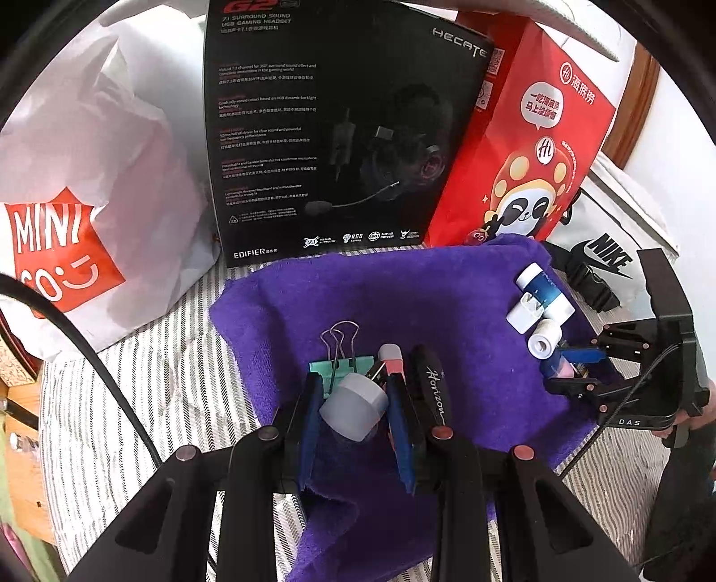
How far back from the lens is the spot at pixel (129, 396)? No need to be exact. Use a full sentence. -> The camera is separated from the spot at pixel (129, 396) by 151mm.
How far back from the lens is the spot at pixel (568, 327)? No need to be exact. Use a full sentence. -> The camera is separated from the spot at pixel (568, 327) by 246mm.
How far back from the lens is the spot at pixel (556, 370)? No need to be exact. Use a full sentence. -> The camera is separated from the spot at pixel (556, 370) by 200mm.
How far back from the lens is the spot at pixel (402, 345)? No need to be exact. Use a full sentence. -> The camera is separated from the spot at pixel (402, 345) by 210mm.
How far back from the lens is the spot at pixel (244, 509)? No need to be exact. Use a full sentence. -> The camera is separated from the spot at pixel (244, 509) by 46mm.
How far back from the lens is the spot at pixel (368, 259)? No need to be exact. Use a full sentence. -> The camera is separated from the spot at pixel (368, 259) by 217mm.
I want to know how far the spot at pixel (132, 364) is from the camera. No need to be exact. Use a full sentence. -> The camera is separated from the spot at pixel (132, 364) by 165mm.
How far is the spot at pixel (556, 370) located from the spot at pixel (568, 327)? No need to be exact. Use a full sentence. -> The 3D distance between the spot at pixel (556, 370) and the spot at pixel (568, 327) comes to 85mm.
